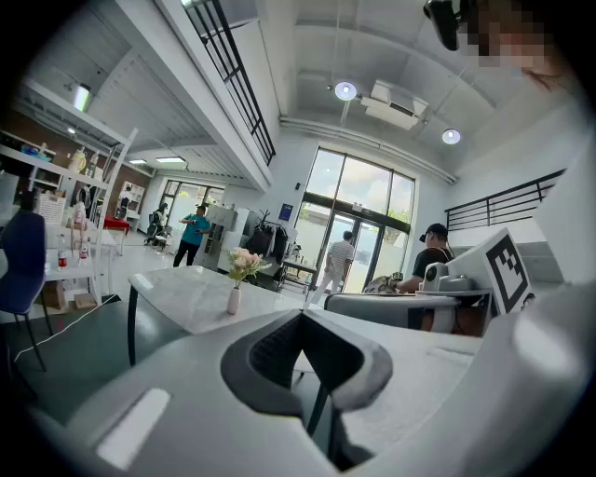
[request] Is the surface at x=192, y=193 less than 10 m away from where the picture was taken?
[reply] Yes.
[request] Is the surface at x=196, y=192 less than 1.9 m away from where the picture was taken?
[reply] No.
[request] Can the camera see the vase right now?
[reply] Yes.
